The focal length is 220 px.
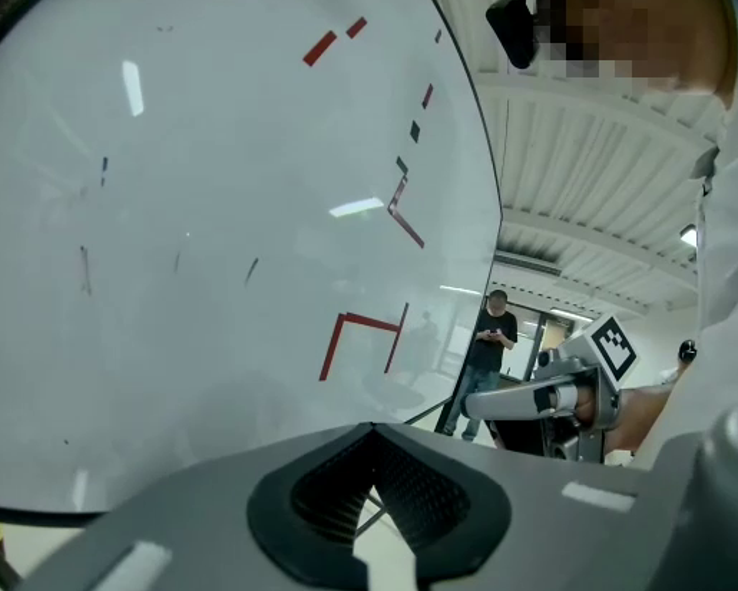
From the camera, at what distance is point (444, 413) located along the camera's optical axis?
2.818 feet

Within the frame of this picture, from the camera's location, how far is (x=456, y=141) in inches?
15.39

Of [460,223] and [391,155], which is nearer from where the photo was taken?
[391,155]

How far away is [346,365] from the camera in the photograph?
10.27 inches

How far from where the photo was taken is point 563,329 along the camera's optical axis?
345.0 cm

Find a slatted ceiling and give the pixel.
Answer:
(588,157)

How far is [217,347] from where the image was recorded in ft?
0.463

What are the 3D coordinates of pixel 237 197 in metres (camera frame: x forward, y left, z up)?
(0.135, 0.092, 0.071)

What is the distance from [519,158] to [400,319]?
240.2 cm

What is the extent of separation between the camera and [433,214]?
366 millimetres

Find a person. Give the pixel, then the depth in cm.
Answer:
(493, 334), 201.5 cm

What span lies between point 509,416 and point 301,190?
0.870ft

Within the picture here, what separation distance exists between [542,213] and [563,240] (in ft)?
2.180

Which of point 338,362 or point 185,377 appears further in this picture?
point 338,362

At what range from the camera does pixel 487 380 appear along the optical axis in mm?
2056

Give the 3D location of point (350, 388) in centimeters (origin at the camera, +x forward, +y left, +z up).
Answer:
(27.7, 2.6, -12.6)

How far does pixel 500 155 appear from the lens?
176.7cm

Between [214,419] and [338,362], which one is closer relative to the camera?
[214,419]

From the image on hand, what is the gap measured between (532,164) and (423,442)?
2633mm
